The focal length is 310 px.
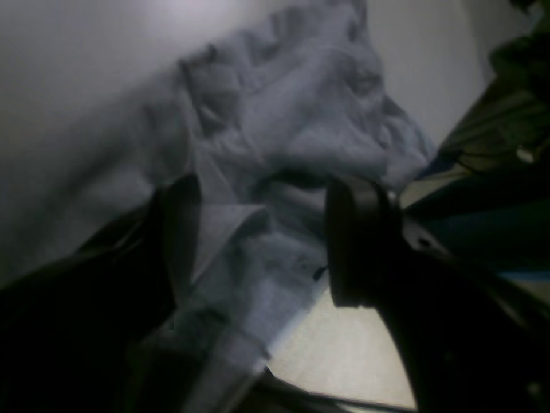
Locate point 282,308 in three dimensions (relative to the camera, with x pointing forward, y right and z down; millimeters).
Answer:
(215, 5, 71)

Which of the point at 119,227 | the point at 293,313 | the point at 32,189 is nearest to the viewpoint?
the point at 119,227

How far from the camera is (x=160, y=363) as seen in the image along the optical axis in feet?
0.554

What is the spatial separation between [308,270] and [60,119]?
7.10 inches

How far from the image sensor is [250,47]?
0.244m

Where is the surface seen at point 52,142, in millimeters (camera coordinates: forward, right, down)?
(161, -116, -33)

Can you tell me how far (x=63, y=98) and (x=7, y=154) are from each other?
4.2 centimetres

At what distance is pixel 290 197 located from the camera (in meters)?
0.221

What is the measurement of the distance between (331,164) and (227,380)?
0.162 m

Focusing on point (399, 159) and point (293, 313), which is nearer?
point (293, 313)

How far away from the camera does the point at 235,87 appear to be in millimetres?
229

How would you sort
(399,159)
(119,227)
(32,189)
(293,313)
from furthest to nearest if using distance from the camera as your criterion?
(399,159), (293,313), (32,189), (119,227)

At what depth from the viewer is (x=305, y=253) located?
227 millimetres

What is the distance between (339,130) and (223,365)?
7.49 inches

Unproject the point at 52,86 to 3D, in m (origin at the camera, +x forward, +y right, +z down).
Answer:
(0.169, -0.122, -0.066)

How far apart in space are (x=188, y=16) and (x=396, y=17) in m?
0.263

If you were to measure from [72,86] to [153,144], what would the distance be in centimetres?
5.4

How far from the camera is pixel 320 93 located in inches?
9.58

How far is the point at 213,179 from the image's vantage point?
19.1 centimetres

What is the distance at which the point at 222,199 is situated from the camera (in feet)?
0.637

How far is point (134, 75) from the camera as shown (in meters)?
0.194

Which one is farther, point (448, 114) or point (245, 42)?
point (448, 114)

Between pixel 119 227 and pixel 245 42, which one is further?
pixel 245 42
